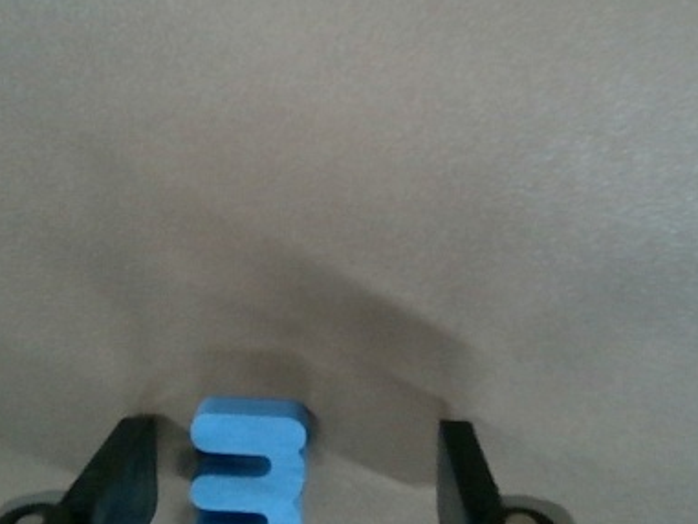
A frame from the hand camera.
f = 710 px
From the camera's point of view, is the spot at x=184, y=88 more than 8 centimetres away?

Yes.

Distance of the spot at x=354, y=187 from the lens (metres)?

0.143 metres.

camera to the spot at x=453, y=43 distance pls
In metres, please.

0.135 metres.

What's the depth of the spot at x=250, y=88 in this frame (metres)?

0.136 metres.

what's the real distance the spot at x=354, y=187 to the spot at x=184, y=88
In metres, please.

0.039 metres.

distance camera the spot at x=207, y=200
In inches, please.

5.6 inches.

